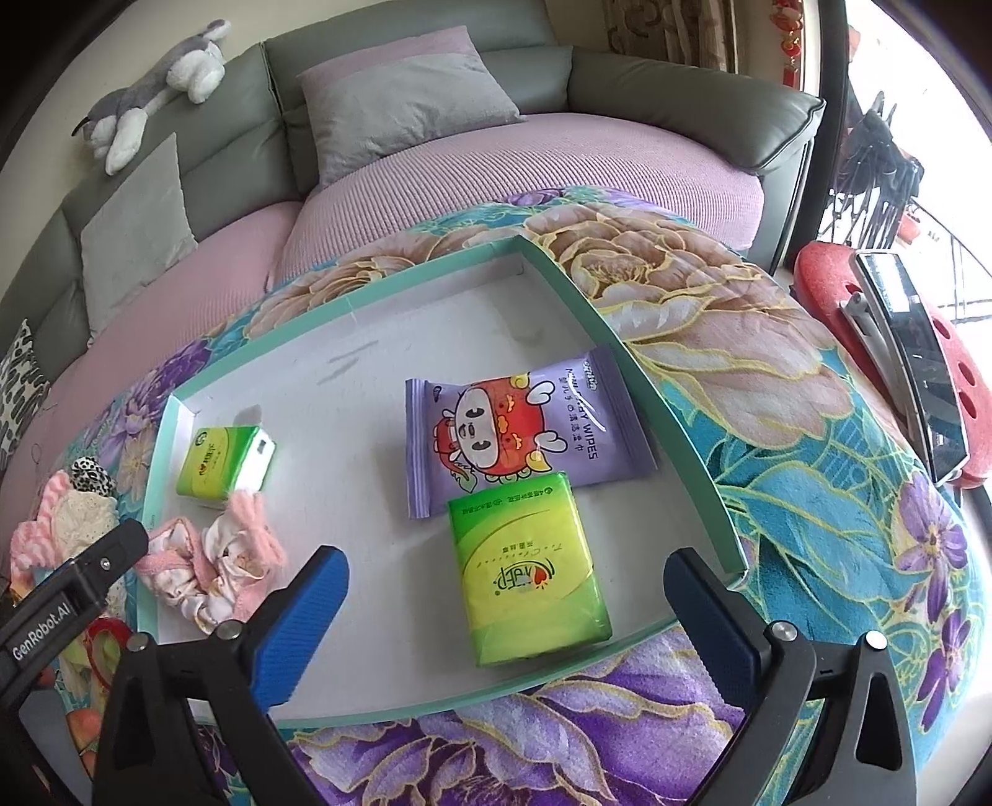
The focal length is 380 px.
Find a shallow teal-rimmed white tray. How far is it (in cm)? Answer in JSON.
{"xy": [664, 414], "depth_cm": 14.5}
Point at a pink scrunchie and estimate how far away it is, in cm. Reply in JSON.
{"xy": [211, 558], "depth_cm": 13.7}
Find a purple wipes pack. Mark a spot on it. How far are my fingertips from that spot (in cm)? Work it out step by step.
Where the fingertips would meet: at (506, 543), depth ≈ 12.9 cm
Purple wipes pack: at (527, 441), depth ≈ 15.3 cm
Ahead = object depth - fingertip depth = 15.3 - 12.9 = 2.4 cm
Right of the fingertips ≈ 0.9 cm
Down from the fingertips ≈ -3.5 cm
Total distance = sqrt(ahead^2 + right^2 + down^2) = sqrt(2.4^2 + 0.9^2 + (-3.5)^2) = 4.3 cm
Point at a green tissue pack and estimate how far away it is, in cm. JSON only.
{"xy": [224, 461], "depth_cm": 17.2}
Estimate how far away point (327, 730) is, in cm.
11.9
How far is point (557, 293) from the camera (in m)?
0.211
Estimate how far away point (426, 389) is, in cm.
17.1
